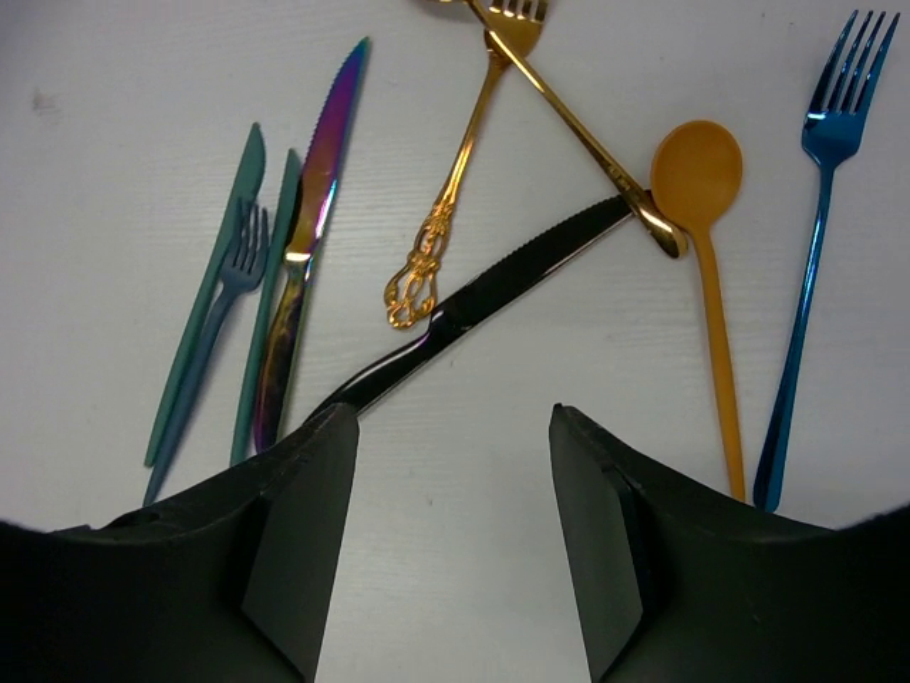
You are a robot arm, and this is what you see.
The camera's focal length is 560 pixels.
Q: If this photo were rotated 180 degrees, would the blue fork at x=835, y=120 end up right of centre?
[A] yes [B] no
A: [B] no
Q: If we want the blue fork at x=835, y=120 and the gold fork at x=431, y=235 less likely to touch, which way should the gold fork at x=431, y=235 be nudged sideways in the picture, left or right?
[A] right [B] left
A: [B] left
